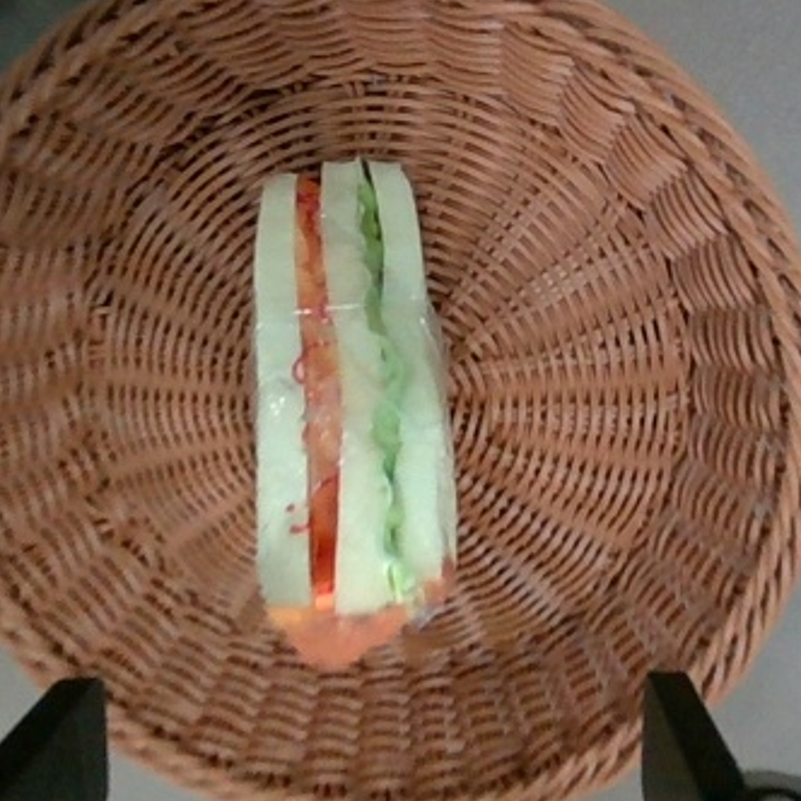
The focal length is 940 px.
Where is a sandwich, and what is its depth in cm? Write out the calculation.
Position in the image: (353, 449)
Endpoints: (352, 162), (357, 659)
Apparent span = sqrt((357 - 352)^2 + (659 - 162)^2) = 497 px
True span ≈ 14.3 cm
Distance from the camera = focal length * true span / apparent span = 940 * 14.3 / 497 = 27.0 cm
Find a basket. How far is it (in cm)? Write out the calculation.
Position in the image: (623, 293)
Endpoints: (16, 655), (713, 105)
Apparent span = sqrt((713 - 16)^2 + (655 - 105)^2) = 888 px
True span ≈ 28.2 cm
Distance from the camera = focal length * true span / apparent span = 940 * 28.2 / 888 = 29.9 cm
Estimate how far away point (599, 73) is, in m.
0.267
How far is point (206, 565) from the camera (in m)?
0.335
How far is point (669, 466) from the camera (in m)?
0.328
